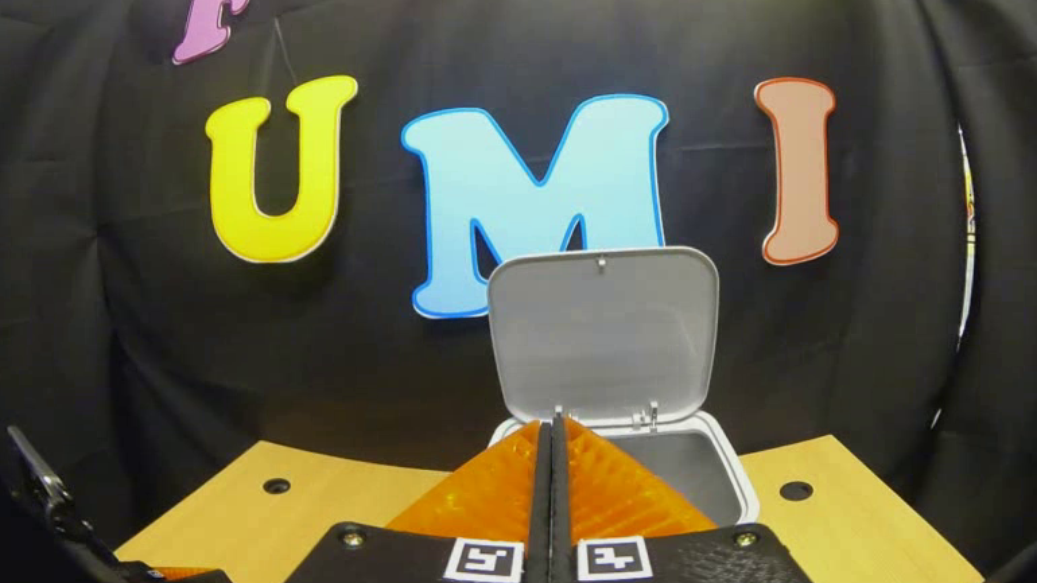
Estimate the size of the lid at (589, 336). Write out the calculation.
Real size ≈ 18.8 cm
Endpoints: (493, 340), (715, 332)
Size in pixels = √((715 - 493)² + (340 - 332)²) = 222 px
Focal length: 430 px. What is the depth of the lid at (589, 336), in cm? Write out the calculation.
Distance from the camera = focal length × real size / size in pixels = 430 × 18.8 / 222 = 36.4 cm
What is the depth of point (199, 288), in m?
0.583
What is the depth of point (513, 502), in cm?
8.6
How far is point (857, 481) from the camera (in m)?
0.434
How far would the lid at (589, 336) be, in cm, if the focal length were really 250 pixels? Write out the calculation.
Distance from the camera = focal length × real size / size in pixels = 250 × 18.8 / 222 = 21.2 cm
